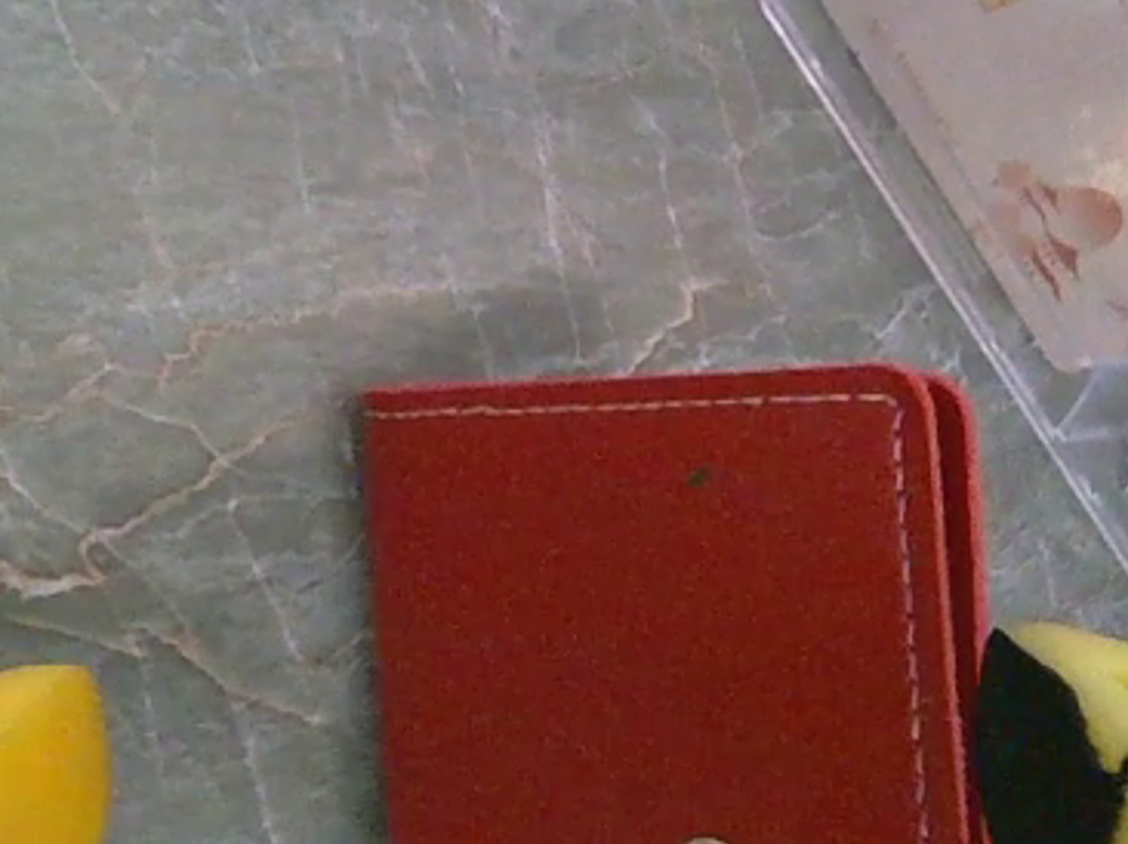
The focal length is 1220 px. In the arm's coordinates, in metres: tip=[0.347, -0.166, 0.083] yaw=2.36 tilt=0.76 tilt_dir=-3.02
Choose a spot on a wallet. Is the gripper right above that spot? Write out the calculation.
Wallet: at (682, 617)
Spot straight below the gripper: (261, 575)
Error right in the picture: about 0.028 m
Error up in the picture: about 0.000 m
Picture right, in the arm's axes = (cos(yaw), sin(yaw)) = (cos(2.36), sin(2.36)) = (-0.710, 0.704)
Picture up, in the arm's axes = (-sin(yaw), cos(yaw)) = (-0.704, -0.710)
Move = error right * picture right + error up * picture up = 0.028 * (-0.710, 0.704) + 0.000 * (-0.704, -0.710) = (-0.020, 0.020) m
Goal = tip + move = (0.347, -0.166) + (-0.020, 0.020) = (0.327, -0.146) m
Distance to move = sqrt((-0.020)^2 + 0.020^2) = 0.028 m
Lined up (within 0.02 m)? 0.028 >= 0.02, so no
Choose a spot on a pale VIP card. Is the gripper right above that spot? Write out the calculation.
Pale VIP card: at (1067, 56)
Spot straight below the gripper: (261, 575)
Error right in the picture: about 0.118 m
Error up in the picture: about 0.074 m
Picture right, in the arm's axes = (cos(yaw), sin(yaw)) = (cos(2.36), sin(2.36)) = (-0.710, 0.704)
Picture up, in the arm's axes = (-sin(yaw), cos(yaw)) = (-0.704, -0.710)
Move = error right * picture right + error up * picture up = 0.118 * (-0.710, 0.704) + 0.074 * (-0.704, -0.710) = (-0.136, 0.031) m
Goal = tip + move = (0.347, -0.166) + (-0.136, 0.031) = (0.211, -0.135) m
Distance to move = sqrt((-0.136)^2 + 0.031^2) = 0.139 m
Lined up (within 0.02 m)? 0.139 >= 0.02, so no
